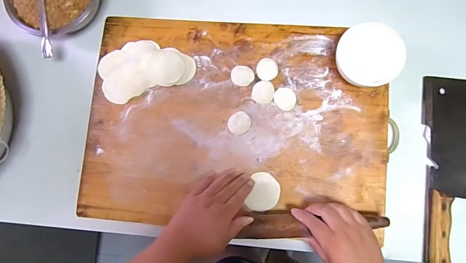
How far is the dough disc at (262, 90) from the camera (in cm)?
49.8
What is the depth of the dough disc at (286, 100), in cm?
49.8
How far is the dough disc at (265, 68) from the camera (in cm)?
50.5
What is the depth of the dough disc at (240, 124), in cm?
50.0
